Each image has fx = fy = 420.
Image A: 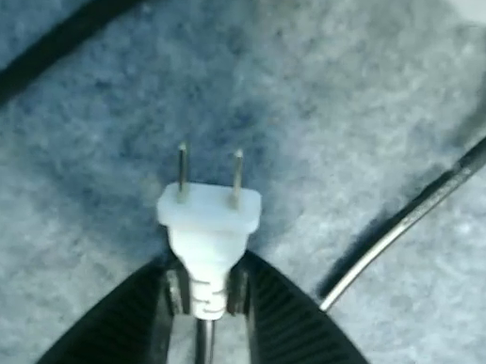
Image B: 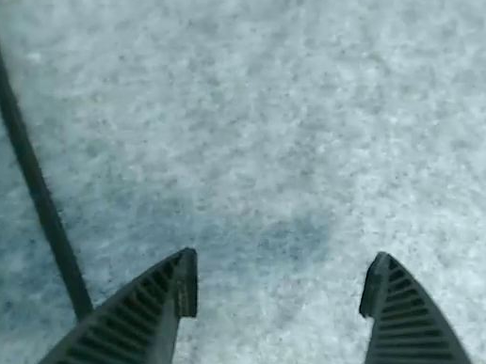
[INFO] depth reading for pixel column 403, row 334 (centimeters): 9.2
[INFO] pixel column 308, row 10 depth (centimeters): 13.4
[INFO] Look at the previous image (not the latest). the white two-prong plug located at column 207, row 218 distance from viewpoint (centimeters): 10.1
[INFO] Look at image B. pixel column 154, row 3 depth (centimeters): 13.2
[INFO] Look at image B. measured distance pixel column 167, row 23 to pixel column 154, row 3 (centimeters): 0.7
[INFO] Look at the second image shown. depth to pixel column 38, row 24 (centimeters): 13.0
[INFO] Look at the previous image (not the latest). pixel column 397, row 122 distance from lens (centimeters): 10.6
